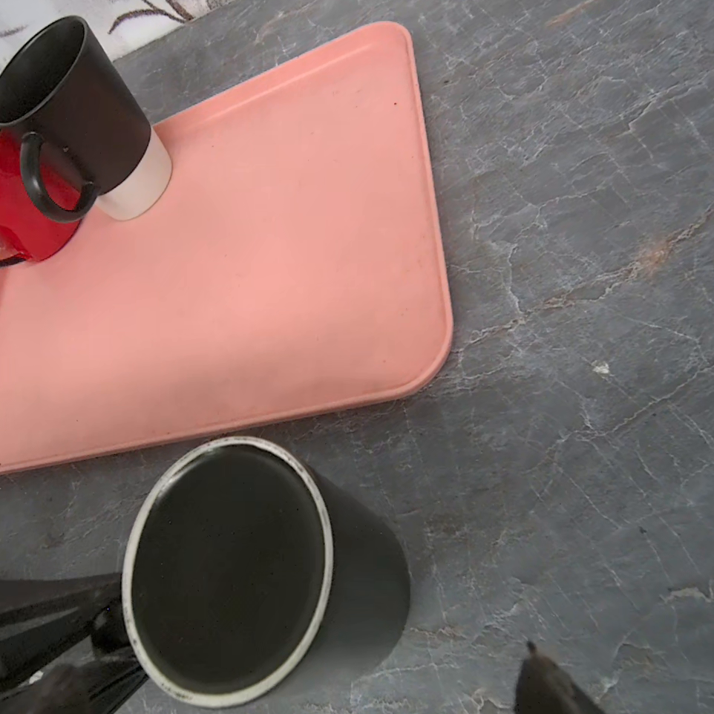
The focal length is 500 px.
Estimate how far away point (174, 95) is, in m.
0.451
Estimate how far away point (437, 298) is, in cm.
26.8
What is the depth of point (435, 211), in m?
0.274
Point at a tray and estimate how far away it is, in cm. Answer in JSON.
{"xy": [261, 304], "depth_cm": 31.7}
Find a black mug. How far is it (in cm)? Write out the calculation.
Pixel: (64, 103)
Opposite edges: (20, 165), (132, 95)
Span in pixels = √((132 − 20)² + (165 − 95)²) = 132 px
True span ≈ 9.0 cm
Depth = focal length × true span / span in pixels = 500 × 9.0 / 132 = 34.1 cm
